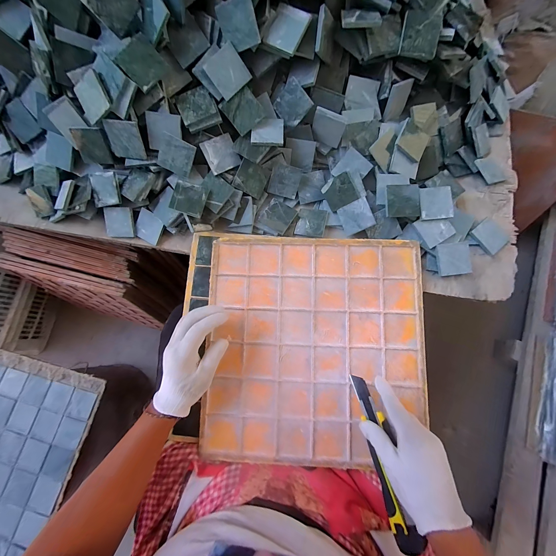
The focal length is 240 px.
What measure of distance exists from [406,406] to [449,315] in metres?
0.693

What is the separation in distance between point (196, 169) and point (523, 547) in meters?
1.159

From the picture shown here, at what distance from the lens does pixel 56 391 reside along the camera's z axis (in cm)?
47.6

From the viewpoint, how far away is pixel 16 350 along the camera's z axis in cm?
73.8

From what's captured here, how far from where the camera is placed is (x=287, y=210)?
0.408 metres

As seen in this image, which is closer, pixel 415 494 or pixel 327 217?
pixel 415 494

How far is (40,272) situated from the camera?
54.2 cm

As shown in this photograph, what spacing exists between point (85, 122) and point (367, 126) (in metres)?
0.419

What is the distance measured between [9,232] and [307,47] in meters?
0.715

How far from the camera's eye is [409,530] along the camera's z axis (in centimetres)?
27.0

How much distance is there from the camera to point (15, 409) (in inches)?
18.18

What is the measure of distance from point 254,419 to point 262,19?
0.546 meters

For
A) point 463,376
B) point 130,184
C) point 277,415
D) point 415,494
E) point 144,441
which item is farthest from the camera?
point 463,376

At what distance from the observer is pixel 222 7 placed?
1.003ft

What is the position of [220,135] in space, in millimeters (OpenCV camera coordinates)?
(-89, -219, 370)

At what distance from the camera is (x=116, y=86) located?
0.319 meters

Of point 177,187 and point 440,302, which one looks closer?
point 177,187

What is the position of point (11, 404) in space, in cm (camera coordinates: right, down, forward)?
(-51.7, 24.5, 46.6)

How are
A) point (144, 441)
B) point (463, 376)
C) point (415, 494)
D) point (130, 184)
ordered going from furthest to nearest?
point (463, 376), point (130, 184), point (144, 441), point (415, 494)

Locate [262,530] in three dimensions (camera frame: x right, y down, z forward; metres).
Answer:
(-0.016, 0.264, 0.252)

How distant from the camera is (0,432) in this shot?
453 mm

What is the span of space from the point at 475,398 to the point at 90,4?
3.946 feet

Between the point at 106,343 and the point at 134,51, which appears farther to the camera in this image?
the point at 106,343
